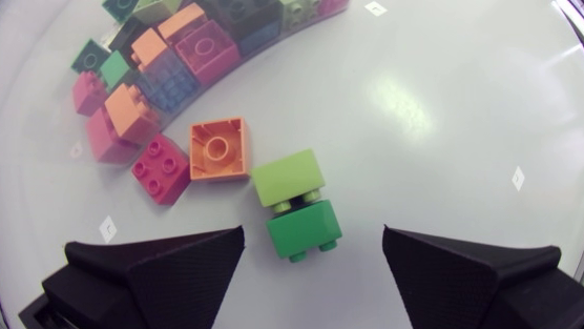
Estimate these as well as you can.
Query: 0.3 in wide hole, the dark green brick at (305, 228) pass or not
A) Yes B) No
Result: B
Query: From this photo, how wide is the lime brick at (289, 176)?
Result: 0.7 in
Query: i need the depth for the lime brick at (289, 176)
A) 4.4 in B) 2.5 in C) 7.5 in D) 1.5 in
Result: A
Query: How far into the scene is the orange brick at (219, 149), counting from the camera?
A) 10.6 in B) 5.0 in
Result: B
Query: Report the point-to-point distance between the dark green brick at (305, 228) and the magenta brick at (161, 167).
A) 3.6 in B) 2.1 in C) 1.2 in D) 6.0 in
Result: A
